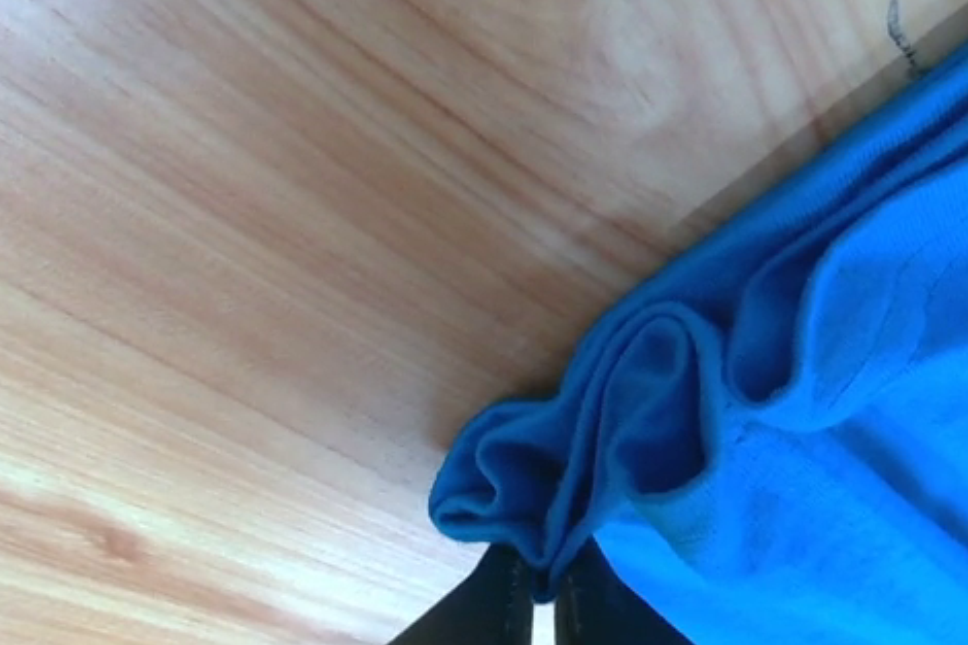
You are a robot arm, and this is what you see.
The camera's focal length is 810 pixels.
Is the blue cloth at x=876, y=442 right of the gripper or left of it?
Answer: Right
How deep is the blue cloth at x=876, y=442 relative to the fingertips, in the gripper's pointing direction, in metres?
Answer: Around 0.007 m
